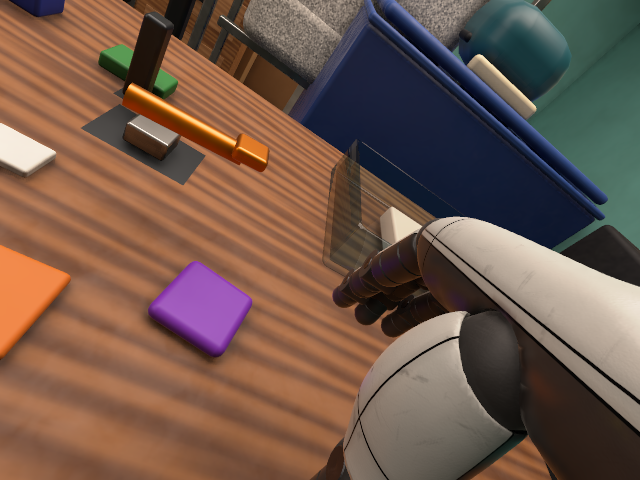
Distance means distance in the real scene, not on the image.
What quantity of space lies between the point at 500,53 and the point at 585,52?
3.018 metres

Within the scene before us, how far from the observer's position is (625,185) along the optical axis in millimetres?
2400

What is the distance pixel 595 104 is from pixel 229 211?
3.716m

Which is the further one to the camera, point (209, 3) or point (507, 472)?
point (209, 3)

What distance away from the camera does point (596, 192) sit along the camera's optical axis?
1140 millimetres

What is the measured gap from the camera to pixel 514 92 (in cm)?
113.7

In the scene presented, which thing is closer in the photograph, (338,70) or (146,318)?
(146,318)

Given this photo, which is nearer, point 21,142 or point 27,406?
point 27,406

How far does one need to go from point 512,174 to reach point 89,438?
121.0cm

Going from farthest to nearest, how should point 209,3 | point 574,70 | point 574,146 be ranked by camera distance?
point 574,70 → point 574,146 → point 209,3

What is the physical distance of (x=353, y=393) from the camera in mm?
391

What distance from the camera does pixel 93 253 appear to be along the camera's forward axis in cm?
31.8

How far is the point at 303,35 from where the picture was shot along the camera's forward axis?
1300 mm

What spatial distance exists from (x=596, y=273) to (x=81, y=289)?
13.51 inches

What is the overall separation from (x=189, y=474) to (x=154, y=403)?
0.058 metres

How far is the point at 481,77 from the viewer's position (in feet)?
3.659

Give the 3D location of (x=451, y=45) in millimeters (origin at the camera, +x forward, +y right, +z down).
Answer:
(1310, 501, -742)

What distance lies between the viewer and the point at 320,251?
1.731 feet

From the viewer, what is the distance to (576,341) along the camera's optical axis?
0.243ft

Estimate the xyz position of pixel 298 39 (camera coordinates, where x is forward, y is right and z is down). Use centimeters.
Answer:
(131.0, -8.2, -76.5)

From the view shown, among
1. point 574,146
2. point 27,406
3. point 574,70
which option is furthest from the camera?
point 574,70

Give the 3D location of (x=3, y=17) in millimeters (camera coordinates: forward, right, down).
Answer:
(447, -412, -289)

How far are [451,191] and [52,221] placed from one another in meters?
1.094
